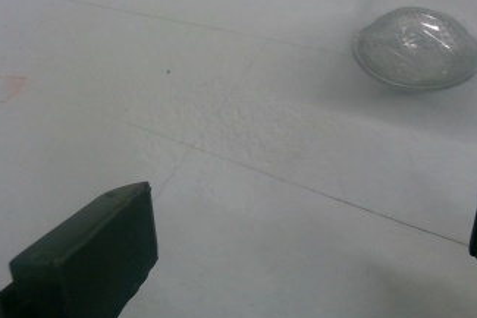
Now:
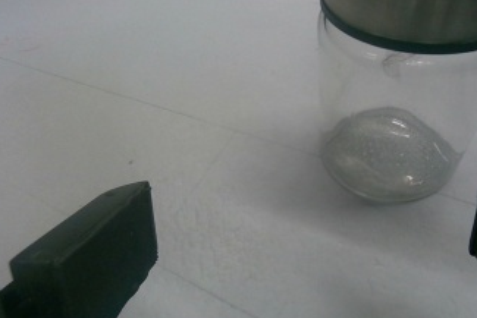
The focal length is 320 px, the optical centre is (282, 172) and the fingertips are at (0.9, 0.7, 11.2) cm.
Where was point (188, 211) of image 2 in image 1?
[230, 108]
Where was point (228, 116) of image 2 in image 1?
[259, 27]
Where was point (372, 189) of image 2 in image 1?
[405, 80]
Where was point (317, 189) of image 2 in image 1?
[352, 83]
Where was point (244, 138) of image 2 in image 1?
[277, 45]
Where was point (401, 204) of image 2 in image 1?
[435, 91]
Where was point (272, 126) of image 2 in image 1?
[304, 33]
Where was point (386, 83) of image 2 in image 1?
out of view
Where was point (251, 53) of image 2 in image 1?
out of view
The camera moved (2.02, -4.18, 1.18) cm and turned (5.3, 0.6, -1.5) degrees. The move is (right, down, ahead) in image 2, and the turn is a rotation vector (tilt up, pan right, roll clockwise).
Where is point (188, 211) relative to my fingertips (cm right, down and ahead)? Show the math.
Match in image 1: (230, 108)
Lens distortion: small
Corrected for the turn = (230, 108) rotated by (-5.3, -0.6, 1.5) degrees = (229, 137)
Disparity in y = 137 − 211 = -74 px
Pixels from centre = 137 − 172 = -35 px
Depth = (focal length × move down − pixels from centre × move ahead) ÷ disparity = (320 × (-4.18) − (-35) × 1.18) ÷ (-74) = (-1337.6 − (-41.3)) ÷ (-74) = -1296.3 ÷ (-74) = 17.5 cm
Right of the camera = (x − centre x) × depth ÷ focal length = (188 − 282) × 17.5 ÷ 320 = -5.1 cm
Down from the camera = (y − centre y) × depth ÷ focal length = (211 − 172) × 17.5 ÷ 320 = 2.1 cm
From the fingertips = (right, down, depth) − fingertips = (-5.1, 2.1, 17.5) − (0.9, 0.7, 11.2) = (-6.0, 1.4, 6.3) cm
Between the fingers? no
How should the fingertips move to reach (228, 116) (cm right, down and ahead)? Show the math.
Match in image 1: (259, 27)
Lens distortion: small
Corrected for the turn = (259, 27) rotated by (-5.3, -0.6, 1.5) degrees = (260, 61)
Disparity in y = 61 − 116 = -55 px
Pixels from centre = 61 − 172 = -111 px
Depth = (focal length × move down − pixels from centre × move ahead) ÷ disparity = (320 × (-4.18) − (-111) × 1.18) ÷ (-55) = (-1337.6 − (-130.98)) ÷ (-55) = -1206.62 ÷ (-55) = 21.9 cm
Right of the camera = (x − centre x) × depth ÷ focal length = (228 − 282) × 21.9 ÷ 320 = -3.7 cm
Down from the camera = (y − centre y) × depth ÷ focal length = (116 − 172) × 21.9 ÷ 320 = -3.8 cm
From the fingertips = (right, down, depth) − fingertips = (-3.7, -3.8, 21.9) − (0.9, 0.7, 11.2) = (-4.6, -4.5, 10.7) cm
Between the fingers? no
